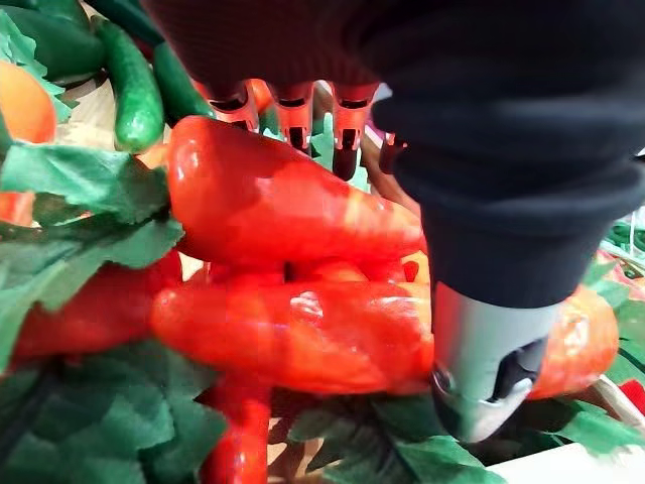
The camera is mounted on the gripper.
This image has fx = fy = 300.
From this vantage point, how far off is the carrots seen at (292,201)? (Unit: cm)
9.4 centimetres.

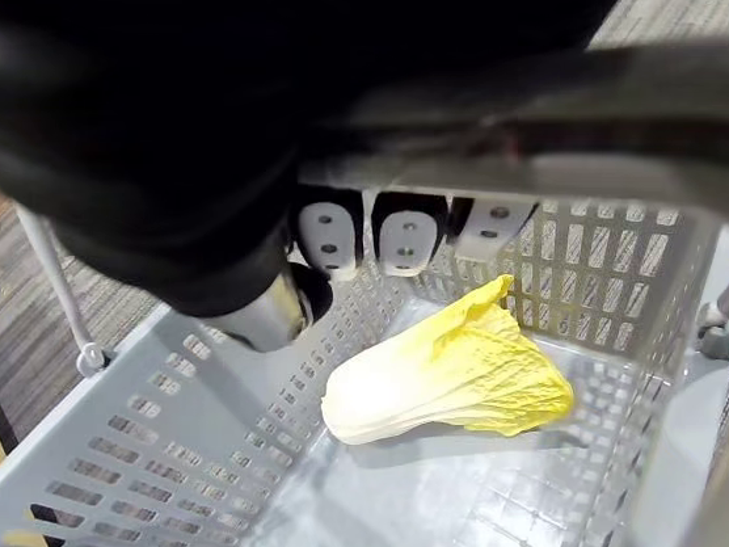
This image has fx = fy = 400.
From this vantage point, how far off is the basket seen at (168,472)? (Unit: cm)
23.5 centimetres.

